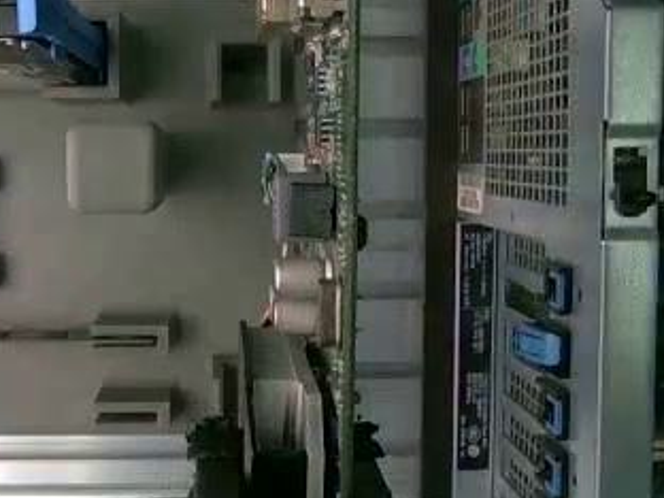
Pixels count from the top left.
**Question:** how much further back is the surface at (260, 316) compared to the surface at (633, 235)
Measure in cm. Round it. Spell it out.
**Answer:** Sixteen centimetres

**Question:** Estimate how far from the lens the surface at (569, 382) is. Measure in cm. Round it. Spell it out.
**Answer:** Twenty-eight centimetres

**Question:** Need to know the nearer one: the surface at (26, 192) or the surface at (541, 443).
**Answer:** The surface at (541, 443)

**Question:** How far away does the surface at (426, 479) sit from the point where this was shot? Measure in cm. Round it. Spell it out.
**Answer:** Forty-two centimetres

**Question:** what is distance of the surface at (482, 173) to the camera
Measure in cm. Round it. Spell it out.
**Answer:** Thirty-six centimetres

